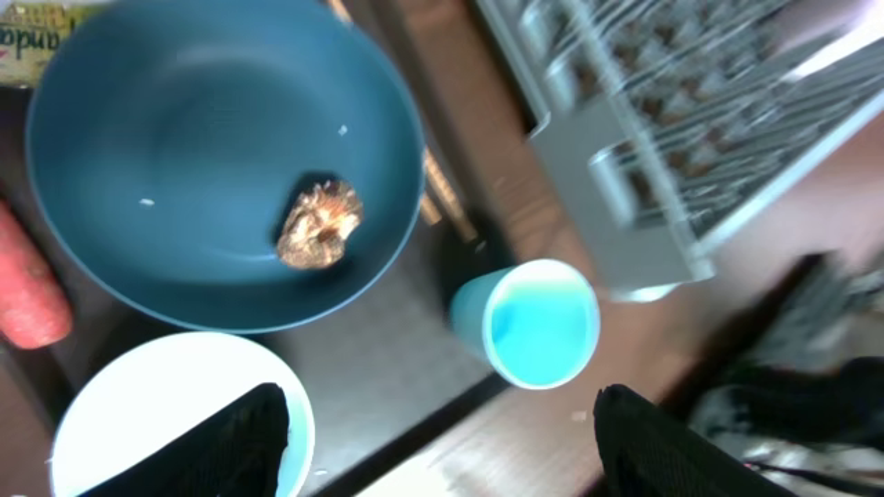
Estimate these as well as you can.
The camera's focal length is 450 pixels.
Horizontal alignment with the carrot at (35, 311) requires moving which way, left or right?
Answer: Left
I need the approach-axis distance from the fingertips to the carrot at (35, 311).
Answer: 11.9 centimetres
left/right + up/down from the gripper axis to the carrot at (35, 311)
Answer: 21.0 centimetres left / 5.7 centimetres down
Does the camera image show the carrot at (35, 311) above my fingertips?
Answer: Yes
